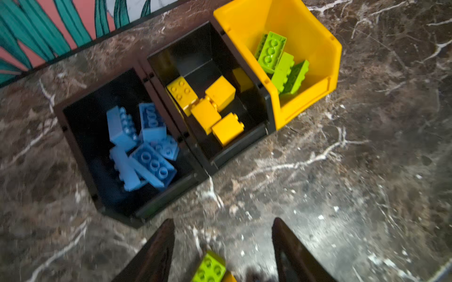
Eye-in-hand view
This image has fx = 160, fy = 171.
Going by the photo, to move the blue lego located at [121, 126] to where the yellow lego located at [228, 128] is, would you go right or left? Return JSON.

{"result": "right"}

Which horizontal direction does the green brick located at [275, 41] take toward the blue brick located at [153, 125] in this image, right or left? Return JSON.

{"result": "left"}

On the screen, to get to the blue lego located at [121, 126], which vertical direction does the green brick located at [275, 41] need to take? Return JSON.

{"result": "down"}

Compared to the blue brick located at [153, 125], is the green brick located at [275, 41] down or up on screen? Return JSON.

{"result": "up"}

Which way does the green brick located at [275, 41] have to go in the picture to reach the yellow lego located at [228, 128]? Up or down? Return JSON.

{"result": "down"}

